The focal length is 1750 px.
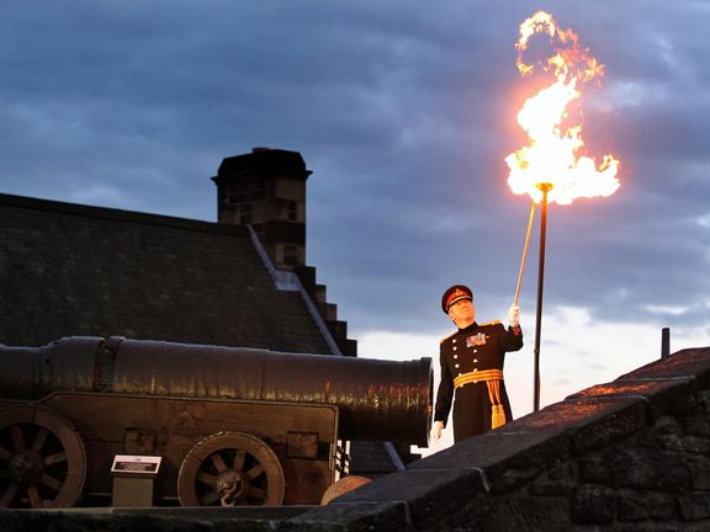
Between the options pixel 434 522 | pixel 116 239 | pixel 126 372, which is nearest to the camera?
pixel 434 522

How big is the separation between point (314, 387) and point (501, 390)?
2344mm

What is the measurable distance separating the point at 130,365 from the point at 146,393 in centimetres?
28

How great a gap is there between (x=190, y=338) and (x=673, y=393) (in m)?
18.8

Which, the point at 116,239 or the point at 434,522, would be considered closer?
the point at 434,522

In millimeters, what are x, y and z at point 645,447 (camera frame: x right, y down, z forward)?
(1481, 928, 8914)

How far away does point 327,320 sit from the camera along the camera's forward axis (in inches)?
1190

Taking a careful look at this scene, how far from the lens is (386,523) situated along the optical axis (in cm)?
753

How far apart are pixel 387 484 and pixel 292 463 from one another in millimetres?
6350

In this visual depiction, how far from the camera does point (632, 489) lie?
346 inches

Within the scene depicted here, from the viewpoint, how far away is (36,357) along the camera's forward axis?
14.5 m

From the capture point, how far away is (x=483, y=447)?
8.54m

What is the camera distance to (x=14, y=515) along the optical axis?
264 inches

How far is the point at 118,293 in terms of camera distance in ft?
91.1

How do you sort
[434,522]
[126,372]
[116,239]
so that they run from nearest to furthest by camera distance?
[434,522]
[126,372]
[116,239]

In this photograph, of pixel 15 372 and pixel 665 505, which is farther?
pixel 15 372

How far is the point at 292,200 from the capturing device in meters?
32.1

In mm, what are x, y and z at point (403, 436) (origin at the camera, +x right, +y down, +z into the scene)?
(414, 1451, 14857)

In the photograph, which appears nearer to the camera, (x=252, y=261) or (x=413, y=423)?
(x=413, y=423)

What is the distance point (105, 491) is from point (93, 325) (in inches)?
485

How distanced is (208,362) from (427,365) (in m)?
1.85

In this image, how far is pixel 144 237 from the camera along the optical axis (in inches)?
1186

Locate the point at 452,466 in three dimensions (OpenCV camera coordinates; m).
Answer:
(0.46, 0.94, 8.23)
